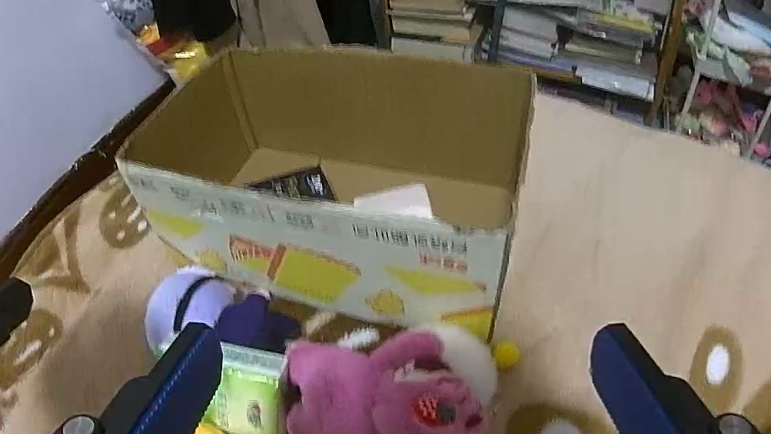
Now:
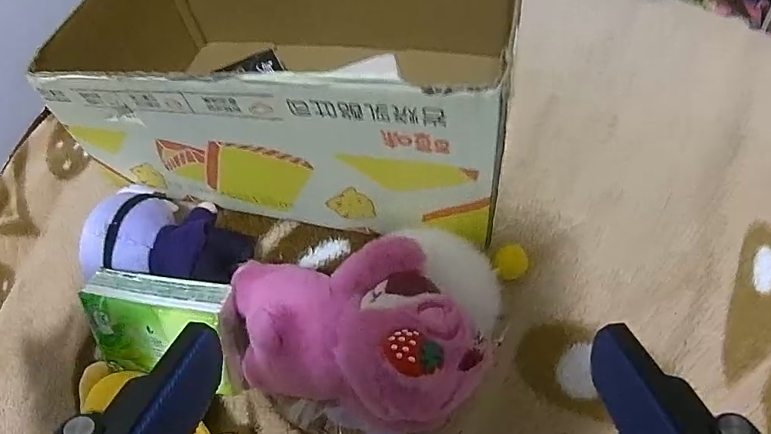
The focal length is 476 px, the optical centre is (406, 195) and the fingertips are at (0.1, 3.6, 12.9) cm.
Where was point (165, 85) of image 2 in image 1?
[256, 199]
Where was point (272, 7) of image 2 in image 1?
[321, 128]
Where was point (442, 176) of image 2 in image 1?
[459, 287]
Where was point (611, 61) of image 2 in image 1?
[601, 194]
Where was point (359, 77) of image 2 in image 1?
[408, 213]
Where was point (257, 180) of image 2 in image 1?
[312, 277]
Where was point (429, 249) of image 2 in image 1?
[446, 341]
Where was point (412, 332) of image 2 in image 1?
[434, 396]
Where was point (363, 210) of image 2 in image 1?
[394, 308]
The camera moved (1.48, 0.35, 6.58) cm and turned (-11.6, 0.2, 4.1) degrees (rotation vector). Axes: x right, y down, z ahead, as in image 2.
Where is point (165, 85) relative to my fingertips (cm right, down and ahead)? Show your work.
Same point in image 1: (256, 199)
Lens distortion: too large to triangulate
Depth ~ 16.7 cm
Right of the camera ~ -9.5 cm
Down from the camera ~ -4.3 cm
From the fingertips = (right, down, depth) - fingertips = (-9.5, -4.3, 16.7) - (0.1, 3.6, 12.9) = (-9.6, -7.9, 3.8) cm
Between the fingers? no
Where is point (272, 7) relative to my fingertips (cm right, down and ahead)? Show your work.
Same point in image 1: (321, 128)
Lens distortion: too large to triangulate
Depth ~ 30.1 cm
Right of the camera ~ -9.3 cm
Down from the camera ~ -13.0 cm
From the fingertips = (right, down, depth) - fingertips = (-9.3, -13.0, 30.1) - (0.1, 3.6, 12.9) = (-9.4, -16.6, 17.2) cm
Between the fingers? no
